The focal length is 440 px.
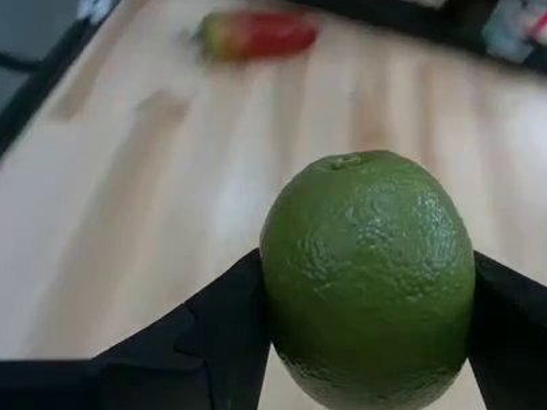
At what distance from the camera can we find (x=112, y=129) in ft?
1.110

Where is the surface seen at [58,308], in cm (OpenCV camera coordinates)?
(-11.6, 5.7, 25.8)

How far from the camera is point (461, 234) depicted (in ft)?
0.263

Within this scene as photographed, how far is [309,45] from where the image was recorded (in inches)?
17.11

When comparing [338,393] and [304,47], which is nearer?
[338,393]

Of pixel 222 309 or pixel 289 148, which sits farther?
pixel 289 148

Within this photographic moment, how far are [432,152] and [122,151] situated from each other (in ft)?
0.841

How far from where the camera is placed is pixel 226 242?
298 mm

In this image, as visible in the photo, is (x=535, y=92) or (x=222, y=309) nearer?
(x=222, y=309)

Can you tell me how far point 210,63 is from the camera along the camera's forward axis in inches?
15.80

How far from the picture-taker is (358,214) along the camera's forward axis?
0.076 m

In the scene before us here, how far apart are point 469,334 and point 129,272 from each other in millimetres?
226

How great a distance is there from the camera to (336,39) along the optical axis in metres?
0.461

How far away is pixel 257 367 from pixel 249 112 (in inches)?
12.07

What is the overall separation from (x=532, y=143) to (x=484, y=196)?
0.378 ft

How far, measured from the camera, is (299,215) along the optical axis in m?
0.081

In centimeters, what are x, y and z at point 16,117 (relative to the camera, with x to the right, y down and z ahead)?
(-17.7, -6.1, 33.0)

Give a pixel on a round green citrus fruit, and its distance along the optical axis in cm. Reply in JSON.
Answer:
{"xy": [367, 281], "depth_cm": 7.3}
